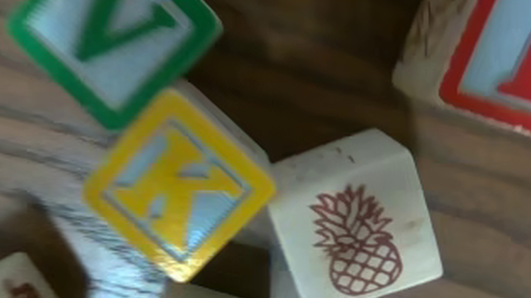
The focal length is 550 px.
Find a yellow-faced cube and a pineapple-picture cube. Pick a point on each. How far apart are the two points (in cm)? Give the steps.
Yellow-faced cube: at (178, 189), depth ≈ 11.1 cm
Pineapple-picture cube: at (350, 216), depth ≈ 11.1 cm
Gap in the image plane ≈ 3.5 cm
Depth gap = 11.1 − 11.1 = 0.0 cm
Total distance = √(gap in the image plane² + depth gap²) = √(3.5² + 0.0²) = 3.5 cm
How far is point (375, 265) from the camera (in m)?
0.11
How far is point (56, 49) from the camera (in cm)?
10.3
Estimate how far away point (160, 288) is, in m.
0.15
